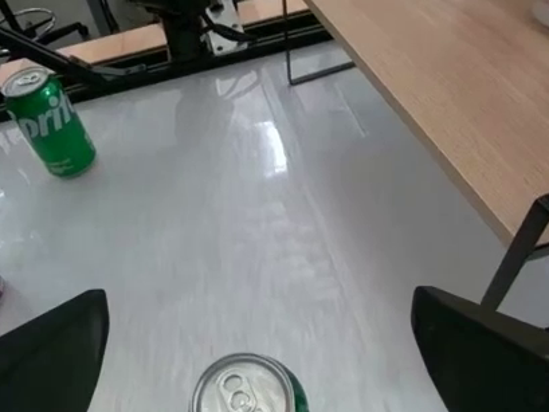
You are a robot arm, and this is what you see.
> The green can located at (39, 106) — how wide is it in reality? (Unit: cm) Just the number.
6
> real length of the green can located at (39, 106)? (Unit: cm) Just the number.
13
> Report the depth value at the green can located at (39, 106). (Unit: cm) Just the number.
47
